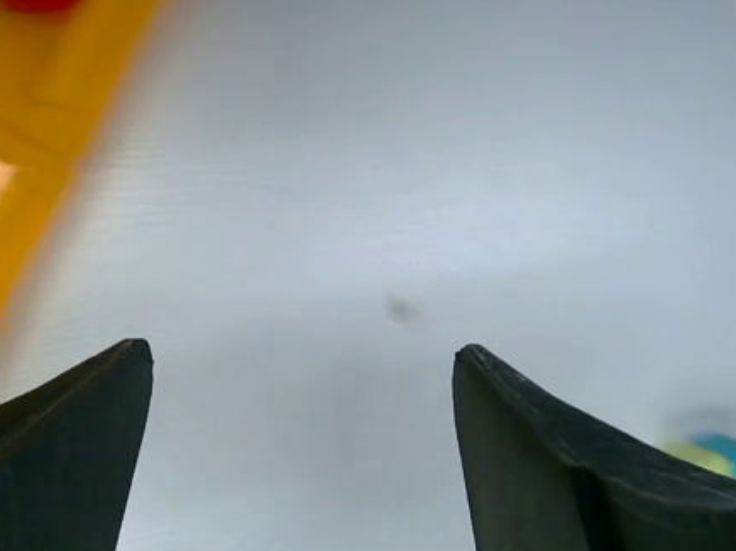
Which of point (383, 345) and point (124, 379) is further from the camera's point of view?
point (383, 345)

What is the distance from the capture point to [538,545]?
9.0cm

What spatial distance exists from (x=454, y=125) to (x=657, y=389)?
0.186 metres

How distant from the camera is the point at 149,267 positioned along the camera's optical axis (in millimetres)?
303

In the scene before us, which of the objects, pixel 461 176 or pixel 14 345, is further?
pixel 461 176

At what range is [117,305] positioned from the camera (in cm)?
30.0

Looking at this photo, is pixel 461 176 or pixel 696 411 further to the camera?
pixel 696 411

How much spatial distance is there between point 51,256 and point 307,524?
180mm

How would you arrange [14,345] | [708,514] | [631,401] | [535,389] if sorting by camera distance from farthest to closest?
[631,401], [14,345], [535,389], [708,514]

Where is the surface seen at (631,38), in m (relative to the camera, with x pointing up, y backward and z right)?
(0.127, -0.362, 0.141)

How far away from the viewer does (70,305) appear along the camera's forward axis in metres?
0.294

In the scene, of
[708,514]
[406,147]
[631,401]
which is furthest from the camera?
[631,401]

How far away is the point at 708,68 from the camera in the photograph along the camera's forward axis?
37.5 centimetres

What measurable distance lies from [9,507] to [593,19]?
1.181 feet

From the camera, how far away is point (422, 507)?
34.4 centimetres

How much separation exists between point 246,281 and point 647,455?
24.7cm

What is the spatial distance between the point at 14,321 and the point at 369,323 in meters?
0.167

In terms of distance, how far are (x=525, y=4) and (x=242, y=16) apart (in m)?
0.145

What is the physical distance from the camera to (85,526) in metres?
0.107

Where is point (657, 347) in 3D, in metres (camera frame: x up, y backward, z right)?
(-0.040, -0.376, 0.160)

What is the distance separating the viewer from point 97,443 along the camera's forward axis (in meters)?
0.113

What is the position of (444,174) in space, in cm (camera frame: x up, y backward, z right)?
(5.1, -33.9, 3.8)

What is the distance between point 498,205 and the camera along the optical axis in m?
0.347
